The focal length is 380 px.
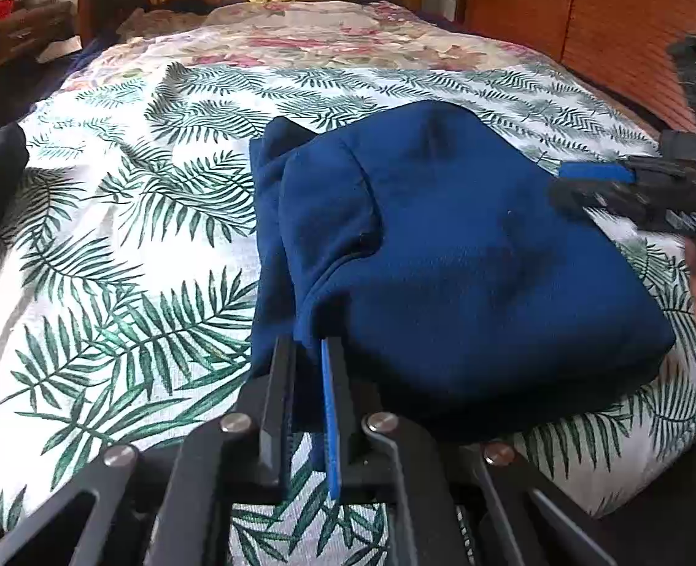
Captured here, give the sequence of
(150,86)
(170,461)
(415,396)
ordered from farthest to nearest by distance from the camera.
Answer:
(150,86) → (415,396) → (170,461)

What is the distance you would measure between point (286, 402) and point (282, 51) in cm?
90.0

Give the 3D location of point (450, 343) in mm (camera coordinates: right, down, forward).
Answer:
(38, 23, 137)

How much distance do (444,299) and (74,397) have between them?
7.22 inches

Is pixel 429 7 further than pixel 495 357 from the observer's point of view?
Yes

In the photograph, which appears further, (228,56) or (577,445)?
(228,56)

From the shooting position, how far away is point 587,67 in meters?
0.891

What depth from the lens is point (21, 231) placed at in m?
0.224

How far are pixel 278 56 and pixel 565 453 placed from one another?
0.876 m

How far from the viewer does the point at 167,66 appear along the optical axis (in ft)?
1.804

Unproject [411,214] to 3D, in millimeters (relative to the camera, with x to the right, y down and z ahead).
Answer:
(33, -35, 190)

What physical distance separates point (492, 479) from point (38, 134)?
0.651 metres

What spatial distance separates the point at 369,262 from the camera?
0.154 meters

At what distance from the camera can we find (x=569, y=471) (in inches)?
6.35

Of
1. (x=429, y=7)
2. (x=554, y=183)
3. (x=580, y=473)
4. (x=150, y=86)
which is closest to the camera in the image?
(x=580, y=473)

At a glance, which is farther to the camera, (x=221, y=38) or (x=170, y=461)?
(x=221, y=38)

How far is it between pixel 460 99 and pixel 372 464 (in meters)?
0.671

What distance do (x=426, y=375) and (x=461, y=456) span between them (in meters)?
0.060

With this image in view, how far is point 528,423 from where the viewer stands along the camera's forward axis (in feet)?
0.561

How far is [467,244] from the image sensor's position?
164mm

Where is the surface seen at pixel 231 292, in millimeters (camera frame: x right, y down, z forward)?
(-69, 6, 218)

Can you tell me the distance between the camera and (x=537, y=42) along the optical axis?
106.6 centimetres

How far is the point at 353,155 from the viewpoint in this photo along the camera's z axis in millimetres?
250
